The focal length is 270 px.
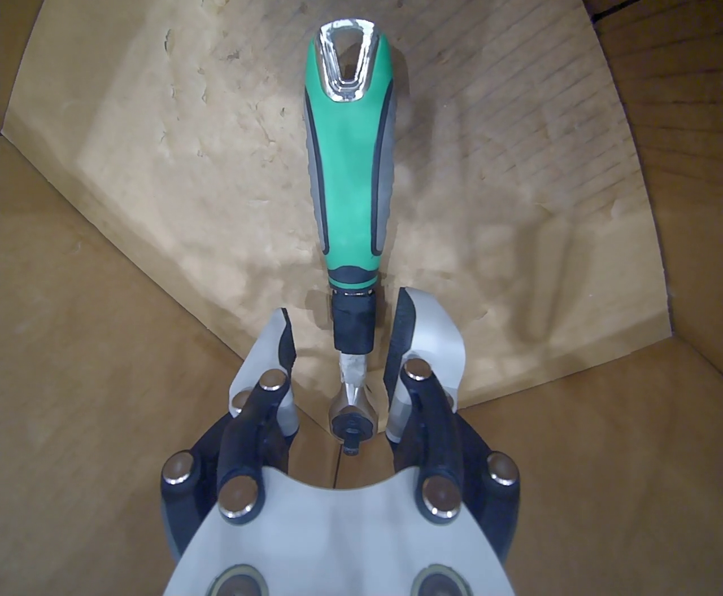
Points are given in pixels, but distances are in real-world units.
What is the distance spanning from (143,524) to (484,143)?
0.202 meters

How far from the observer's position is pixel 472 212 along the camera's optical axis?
0.365 ft

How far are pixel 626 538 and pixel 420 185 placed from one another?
15.4cm

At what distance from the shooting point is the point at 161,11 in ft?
0.292

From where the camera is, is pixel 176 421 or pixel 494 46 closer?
pixel 494 46

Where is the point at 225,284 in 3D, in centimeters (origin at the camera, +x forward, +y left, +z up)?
(15.1, 6.7, 0.8)

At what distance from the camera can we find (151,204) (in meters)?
0.132

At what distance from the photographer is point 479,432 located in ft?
0.509

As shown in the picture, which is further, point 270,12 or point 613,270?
point 613,270

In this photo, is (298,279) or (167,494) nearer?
(167,494)

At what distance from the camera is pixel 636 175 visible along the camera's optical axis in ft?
0.305

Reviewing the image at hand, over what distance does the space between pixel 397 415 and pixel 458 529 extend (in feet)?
0.107

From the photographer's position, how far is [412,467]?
2.51 inches

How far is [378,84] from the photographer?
71 millimetres

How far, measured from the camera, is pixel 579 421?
12.7 centimetres

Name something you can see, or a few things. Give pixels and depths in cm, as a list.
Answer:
- green-handled wrench (347,168): 8.1 cm
- box floor (508,168): 10.1 cm

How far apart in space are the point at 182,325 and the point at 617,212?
220 mm

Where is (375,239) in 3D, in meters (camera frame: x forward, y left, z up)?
(0.099, -0.010, 0.021)
